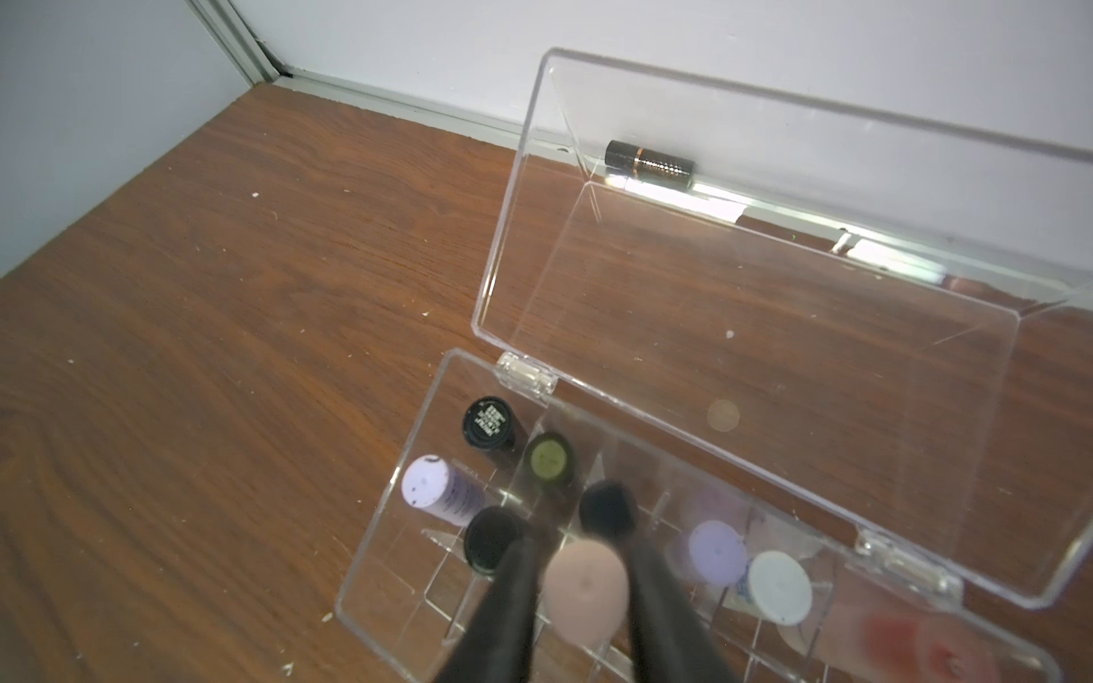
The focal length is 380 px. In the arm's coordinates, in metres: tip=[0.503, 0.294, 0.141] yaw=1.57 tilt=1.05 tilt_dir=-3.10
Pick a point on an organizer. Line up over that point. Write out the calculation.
Organizer: at (384, 617)
Where the gripper would land: (567, 561)
Gap right in the image ≈ -0.100 m
Gap up in the image ≈ -0.011 m
Image right, in the arm's axes = (cos(yaw), sin(yaw)) = (cos(1.57), sin(1.57)) = (0.001, 1.000)
Image up, in the arm's axes = (-sin(yaw), cos(yaw)) = (-1.000, 0.001)
Move = gap right · image right + gap up · image up = -0.100 · (0.001, 1.000) + (-0.011) · (-1.000, 0.001) = (0.011, -0.100) m
Goal = tip + move = (0.503, 0.294) + (0.011, -0.100) = (0.514, 0.194) m
Length of the move = √(0.011² + (-0.100)²) = 0.101 m
Lined up before the move (within 0.02 m)? 0.101 ≥ 0.02, so no
